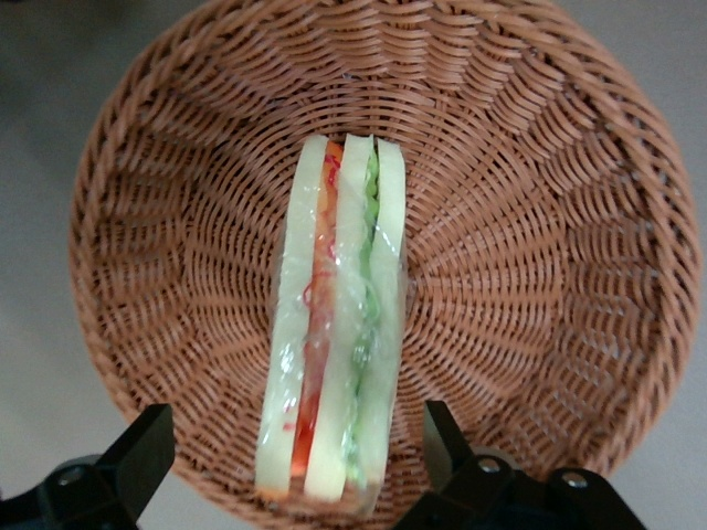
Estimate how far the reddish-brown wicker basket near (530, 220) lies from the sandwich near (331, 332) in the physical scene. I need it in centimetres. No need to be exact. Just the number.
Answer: 12
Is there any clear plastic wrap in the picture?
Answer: Yes, there is.
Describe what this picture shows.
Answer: A plastic-wrapped sandwich with red and green fillings lies in a round brown wicker basket, with black gripper jaws at the bottom of the view.
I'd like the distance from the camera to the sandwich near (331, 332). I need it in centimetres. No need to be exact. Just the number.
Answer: 16
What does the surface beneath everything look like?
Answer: A plain, light grey surface.
